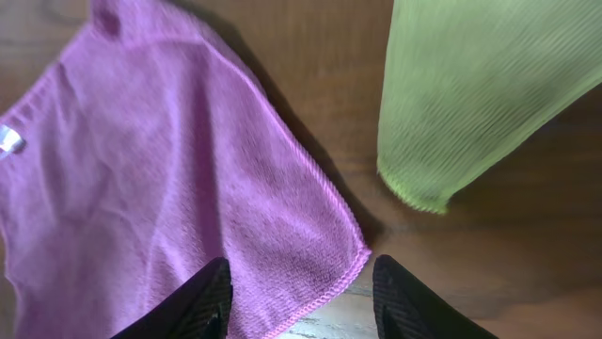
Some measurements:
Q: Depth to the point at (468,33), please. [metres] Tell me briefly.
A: About 0.12 meters.
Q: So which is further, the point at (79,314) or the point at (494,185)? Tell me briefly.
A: The point at (79,314) is deeper.
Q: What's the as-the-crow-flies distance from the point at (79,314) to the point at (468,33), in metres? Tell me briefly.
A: About 0.31 meters, straight-line.
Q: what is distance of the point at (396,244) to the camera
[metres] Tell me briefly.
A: Looks like 0.14 meters.
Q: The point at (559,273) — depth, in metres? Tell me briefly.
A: It's roughly 0.12 meters from the lens.
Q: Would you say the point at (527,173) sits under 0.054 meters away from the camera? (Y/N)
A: N
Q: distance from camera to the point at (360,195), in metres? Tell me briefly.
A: 0.15 meters.
